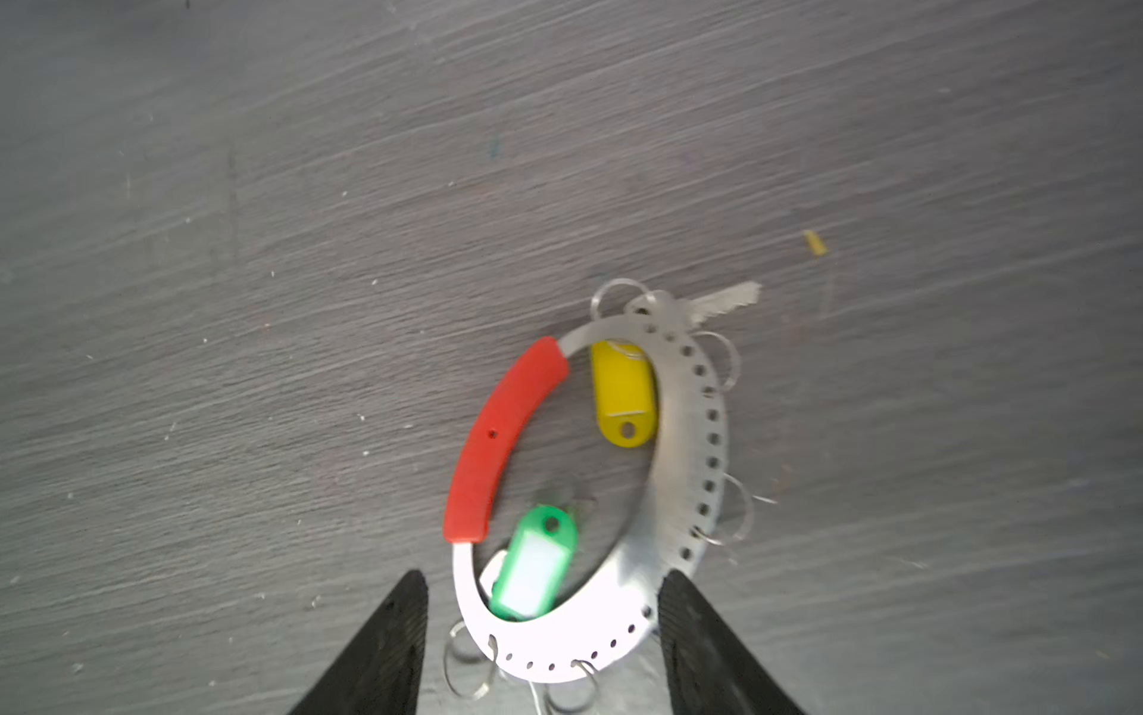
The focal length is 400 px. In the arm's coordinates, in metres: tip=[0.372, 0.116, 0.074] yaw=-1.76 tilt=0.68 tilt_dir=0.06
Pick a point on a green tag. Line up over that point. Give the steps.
Green tag: at (536, 570)
Where the gripper would land: (570, 537)
Gap right in the image ≈ -0.012 m
Gap up in the image ≈ -0.010 m
Image right, in the arm's axes = (cos(yaw), sin(yaw)) = (cos(-1.76), sin(-1.76)) = (-0.188, -0.982)
Image up, in the arm's axes = (-sin(yaw), cos(yaw)) = (0.982, -0.188)
Move = gap right · image right + gap up · image up = -0.012 · (-0.188, -0.982) + (-0.010) · (0.982, -0.188) = (-0.008, 0.014) m
Target = tip + move = (0.372, 0.116) + (-0.008, 0.014) = (0.364, 0.130) m
Length of the move = √((-0.008)² + 0.014²) = 0.016 m
Lined up before the move (within 0.02 m)? 0.016 < 0.02, so yes
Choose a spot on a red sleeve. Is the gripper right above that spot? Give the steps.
Red sleeve: at (501, 445)
Where the gripper would land: (570, 537)
Gap right in the image ≈ -0.025 m
Gap up in the image ≈ 0.032 m
Image right, in the arm's axes = (cos(yaw), sin(yaw)) = (cos(-1.76), sin(-1.76)) = (-0.188, -0.982)
Image up, in the arm's axes = (-sin(yaw), cos(yaw)) = (0.982, -0.188)
Move = gap right · image right + gap up · image up = -0.025 · (-0.188, -0.982) + 0.032 · (0.982, -0.188) = (0.036, 0.019) m
Target = tip + move = (0.372, 0.116) + (0.036, 0.019) = (0.408, 0.135) m
Length of the move = √(0.036² + 0.019²) = 0.041 m
Lined up (within 0.02 m)? 0.041 ≥ 0.02, so no
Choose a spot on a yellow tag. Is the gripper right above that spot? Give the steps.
Yellow tag: at (622, 395)
Where the gripper would land: (570, 537)
Gap right in the image ≈ 0.021 m
Gap up in the image ≈ 0.049 m
Image right, in the arm's axes = (cos(yaw), sin(yaw)) = (cos(-1.76), sin(-1.76)) = (-0.188, -0.982)
Image up, in the arm's axes = (-sin(yaw), cos(yaw)) = (0.982, -0.188)
Move = gap right · image right + gap up · image up = 0.021 · (-0.188, -0.982) + 0.049 · (0.982, -0.188) = (0.044, -0.030) m
Target = tip + move = (0.372, 0.116) + (0.044, -0.030) = (0.416, 0.086) m
Length of the move = √(0.044² + (-0.030)²) = 0.053 m
Lined up (within 0.02 m)? 0.053 ≥ 0.02, so no
